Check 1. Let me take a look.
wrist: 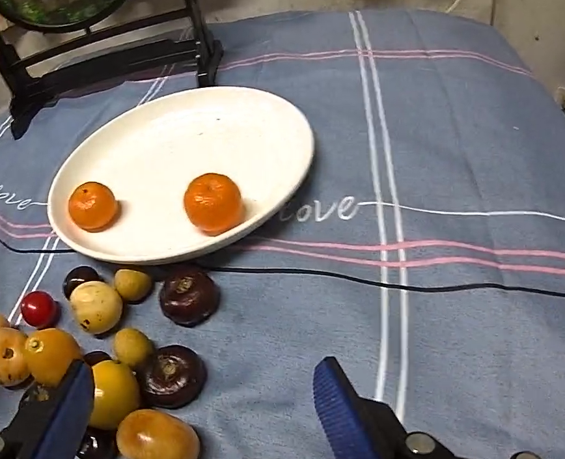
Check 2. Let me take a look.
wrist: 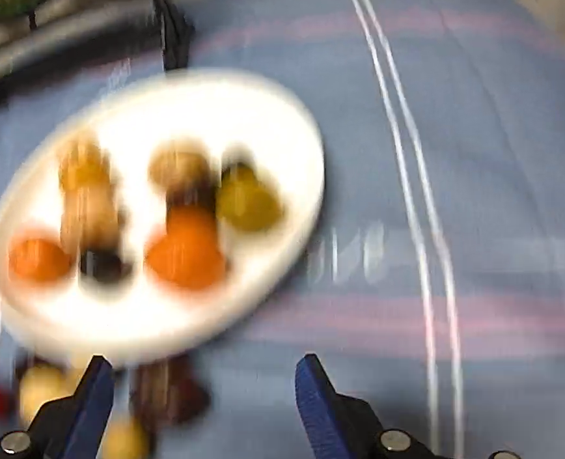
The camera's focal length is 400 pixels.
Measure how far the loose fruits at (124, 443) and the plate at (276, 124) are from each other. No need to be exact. That's roughly 23 centimeters.
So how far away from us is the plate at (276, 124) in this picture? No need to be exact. Around 29 centimeters.
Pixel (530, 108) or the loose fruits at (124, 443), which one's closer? Should be the loose fruits at (124, 443).
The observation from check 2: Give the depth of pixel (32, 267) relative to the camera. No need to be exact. About 23 centimeters from the camera.
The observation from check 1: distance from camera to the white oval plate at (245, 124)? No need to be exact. 42 centimeters, roughly.
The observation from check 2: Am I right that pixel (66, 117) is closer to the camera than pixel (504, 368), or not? no
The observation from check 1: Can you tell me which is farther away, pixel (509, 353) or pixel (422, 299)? Pixel (422, 299) is the farther one.
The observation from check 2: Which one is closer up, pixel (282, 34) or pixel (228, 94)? That's pixel (228, 94).
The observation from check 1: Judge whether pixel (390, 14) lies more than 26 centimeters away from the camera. yes
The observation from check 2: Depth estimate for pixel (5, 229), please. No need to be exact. About 26 centimeters from the camera.
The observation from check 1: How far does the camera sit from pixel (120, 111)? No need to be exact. Its depth is about 52 centimeters.
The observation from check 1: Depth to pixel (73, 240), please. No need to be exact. It's about 30 centimeters away.
